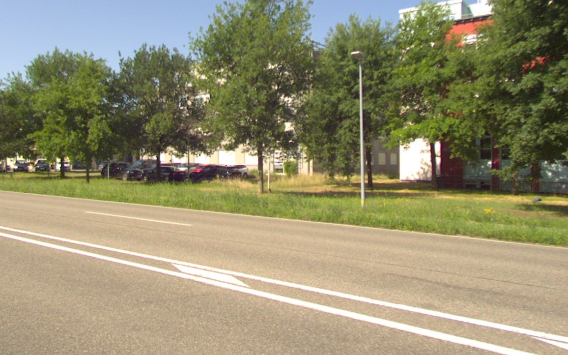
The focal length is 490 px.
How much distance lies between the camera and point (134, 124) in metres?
35.1

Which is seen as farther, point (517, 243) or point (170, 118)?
point (170, 118)

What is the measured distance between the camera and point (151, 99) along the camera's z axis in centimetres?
3468

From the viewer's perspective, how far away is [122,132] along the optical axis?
113 ft

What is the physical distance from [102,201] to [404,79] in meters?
22.0

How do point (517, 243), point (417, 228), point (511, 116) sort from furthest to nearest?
1. point (511, 116)
2. point (417, 228)
3. point (517, 243)

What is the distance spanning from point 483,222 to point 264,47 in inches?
460

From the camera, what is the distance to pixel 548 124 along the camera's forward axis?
17.2 metres

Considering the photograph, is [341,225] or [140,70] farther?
[140,70]

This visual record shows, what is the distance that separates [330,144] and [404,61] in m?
7.37

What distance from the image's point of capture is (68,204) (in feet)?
53.4

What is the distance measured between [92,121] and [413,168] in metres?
29.3

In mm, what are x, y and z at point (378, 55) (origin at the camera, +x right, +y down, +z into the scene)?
(6279, -8046, 33894)

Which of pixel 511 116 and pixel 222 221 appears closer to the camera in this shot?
pixel 222 221

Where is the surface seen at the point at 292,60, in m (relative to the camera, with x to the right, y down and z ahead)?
(0.33, -5.02, 21.51)

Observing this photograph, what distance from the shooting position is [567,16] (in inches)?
631

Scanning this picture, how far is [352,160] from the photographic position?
34.4 m

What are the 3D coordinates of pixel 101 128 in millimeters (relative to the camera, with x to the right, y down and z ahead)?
(-11893, -3065, 30661)

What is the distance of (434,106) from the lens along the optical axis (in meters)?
31.9

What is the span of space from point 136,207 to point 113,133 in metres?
19.8

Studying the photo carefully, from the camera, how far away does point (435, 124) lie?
1231 inches

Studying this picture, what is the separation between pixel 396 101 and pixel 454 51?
5033 millimetres

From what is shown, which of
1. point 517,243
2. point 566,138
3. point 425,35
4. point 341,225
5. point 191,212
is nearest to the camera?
point 517,243
